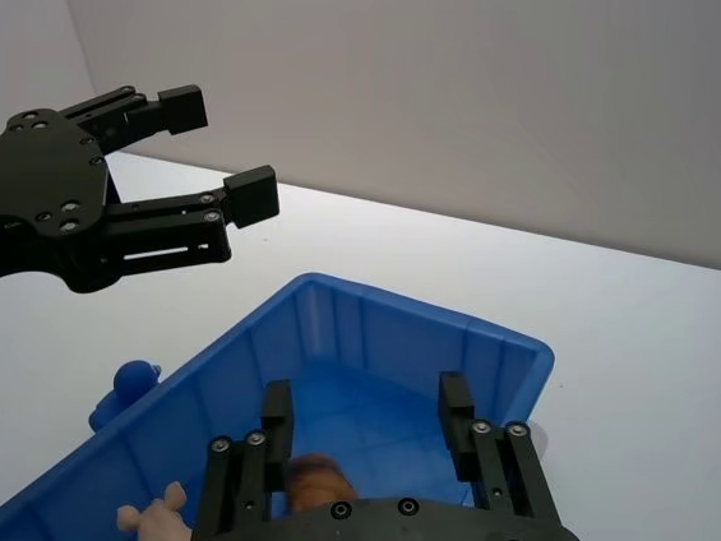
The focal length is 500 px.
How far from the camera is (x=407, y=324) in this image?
12.76 inches

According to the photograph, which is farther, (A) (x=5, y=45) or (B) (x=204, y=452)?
(A) (x=5, y=45)

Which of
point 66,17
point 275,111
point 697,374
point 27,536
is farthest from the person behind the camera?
point 66,17

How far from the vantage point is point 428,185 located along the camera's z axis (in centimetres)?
57.3

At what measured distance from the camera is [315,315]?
364mm

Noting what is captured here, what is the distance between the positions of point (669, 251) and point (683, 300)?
0.08 m

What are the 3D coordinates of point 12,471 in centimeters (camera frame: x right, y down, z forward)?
(-23.1, 13.4, 32.8)

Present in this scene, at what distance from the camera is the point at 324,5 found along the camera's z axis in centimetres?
51.8

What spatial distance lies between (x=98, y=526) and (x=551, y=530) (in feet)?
0.77

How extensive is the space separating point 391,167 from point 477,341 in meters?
0.33

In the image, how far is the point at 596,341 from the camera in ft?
1.28

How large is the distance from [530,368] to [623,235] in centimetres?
28.3

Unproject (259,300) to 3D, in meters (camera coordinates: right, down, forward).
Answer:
(-0.093, 0.027, 0.460)

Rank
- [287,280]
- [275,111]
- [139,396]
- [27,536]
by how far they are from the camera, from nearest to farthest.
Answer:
[27,536] → [139,396] → [287,280] → [275,111]

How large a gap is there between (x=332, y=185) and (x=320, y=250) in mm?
145

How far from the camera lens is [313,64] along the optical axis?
560 millimetres

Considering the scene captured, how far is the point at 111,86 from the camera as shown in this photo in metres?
0.74

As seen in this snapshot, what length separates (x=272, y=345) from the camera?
33.2cm

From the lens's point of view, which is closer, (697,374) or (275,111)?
(697,374)

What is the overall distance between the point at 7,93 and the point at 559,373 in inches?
29.63

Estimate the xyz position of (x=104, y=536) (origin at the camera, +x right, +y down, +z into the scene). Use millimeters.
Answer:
(-129, 134, 249)

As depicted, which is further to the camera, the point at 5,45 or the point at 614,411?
the point at 5,45

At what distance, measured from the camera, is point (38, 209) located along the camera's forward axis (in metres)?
0.15
